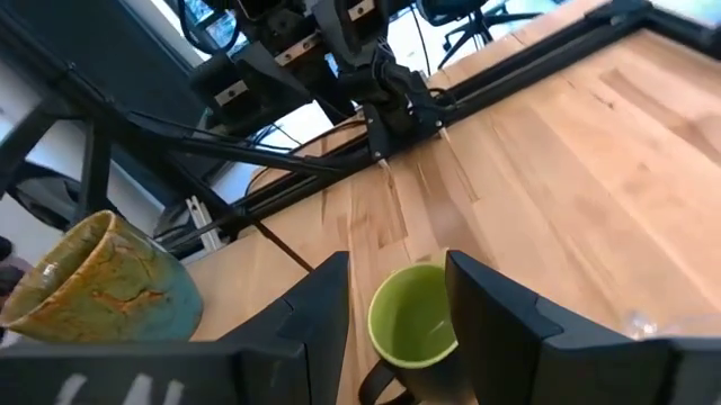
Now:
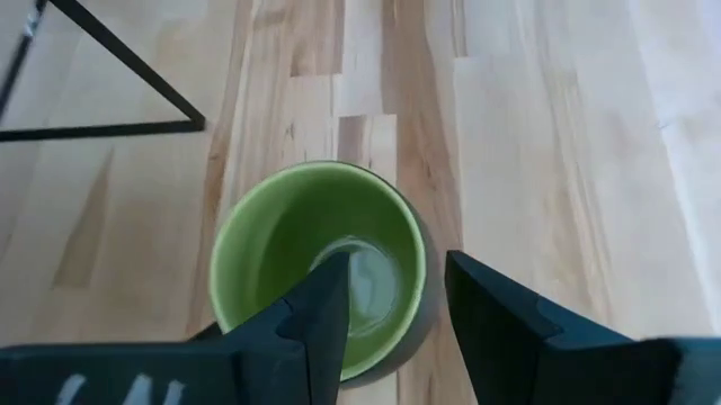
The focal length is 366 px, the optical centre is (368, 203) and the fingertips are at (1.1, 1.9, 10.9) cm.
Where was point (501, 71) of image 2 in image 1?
[502, 200]
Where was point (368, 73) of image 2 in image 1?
[424, 230]
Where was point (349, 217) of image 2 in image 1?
[437, 304]
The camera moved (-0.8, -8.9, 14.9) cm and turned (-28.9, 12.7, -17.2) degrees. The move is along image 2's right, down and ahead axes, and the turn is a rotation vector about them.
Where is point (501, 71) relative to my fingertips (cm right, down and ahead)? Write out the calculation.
Match in image 1: (502, 200)
Lens distortion: small
With the camera's turn undone = (502, 200) rotated by (28.9, -12.7, 17.2) degrees = (449, 39)
Parallax in x = 449 - 501 = -52 px
Pixels from centre = 449 - 368 = 81 px
Depth = (focal length * move right - pixels from centre * move ahead) / parallax = (366 * (-0.8) - 81 * 14.9) / (-52) = (-292.8 - 1206.9) / (-52) = -1499.7 / (-52) = 28.8 cm
Right of the camera: about 10.6 cm
Down from the camera: about -10.5 cm
From the fingertips = (right, down, depth) - fingertips = (10.6, -10.5, 28.8) - (1.1, 1.9, 10.9) = (9.5, -12.4, 17.9) cm
Between the fingers? no
